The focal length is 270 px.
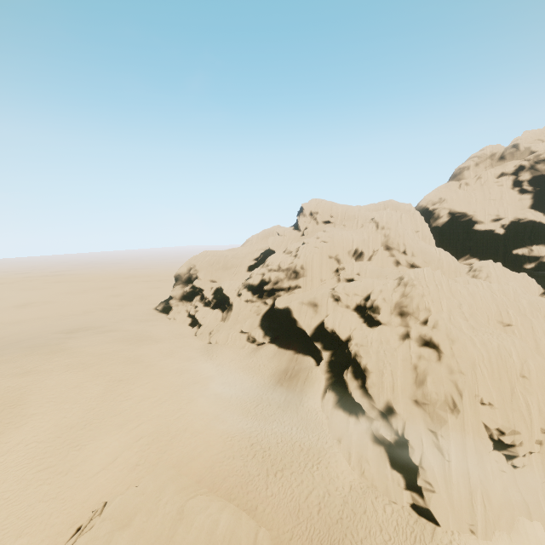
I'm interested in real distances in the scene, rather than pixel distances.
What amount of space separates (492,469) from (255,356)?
1088 inches

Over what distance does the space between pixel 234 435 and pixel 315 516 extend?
29.4ft

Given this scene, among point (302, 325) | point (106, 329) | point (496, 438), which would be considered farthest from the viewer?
point (106, 329)

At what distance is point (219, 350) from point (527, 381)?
35.0m

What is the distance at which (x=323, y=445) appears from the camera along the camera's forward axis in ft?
74.1

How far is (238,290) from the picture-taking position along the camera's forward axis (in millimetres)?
54750

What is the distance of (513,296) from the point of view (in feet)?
123

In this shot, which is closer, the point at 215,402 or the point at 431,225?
the point at 215,402

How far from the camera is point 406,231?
52.9 meters

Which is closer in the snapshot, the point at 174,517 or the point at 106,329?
the point at 174,517

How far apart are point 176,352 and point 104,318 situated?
4118cm

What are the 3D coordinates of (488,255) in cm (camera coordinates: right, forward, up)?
(4647, 5866, 376)

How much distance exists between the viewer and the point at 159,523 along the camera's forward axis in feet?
39.7

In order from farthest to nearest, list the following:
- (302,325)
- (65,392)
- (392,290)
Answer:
(302,325)
(392,290)
(65,392)

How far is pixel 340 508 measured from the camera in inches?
704

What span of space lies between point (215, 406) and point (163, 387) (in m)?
6.02

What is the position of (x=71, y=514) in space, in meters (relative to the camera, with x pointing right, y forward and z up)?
(-11.11, 15.03, -13.36)

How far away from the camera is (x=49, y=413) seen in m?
21.6

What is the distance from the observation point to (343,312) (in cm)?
3569

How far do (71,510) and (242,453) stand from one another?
11.2 m

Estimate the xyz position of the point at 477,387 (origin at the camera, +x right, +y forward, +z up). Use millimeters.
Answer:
(15348, 20422, -8647)

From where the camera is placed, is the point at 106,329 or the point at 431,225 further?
the point at 431,225

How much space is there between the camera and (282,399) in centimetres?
2883
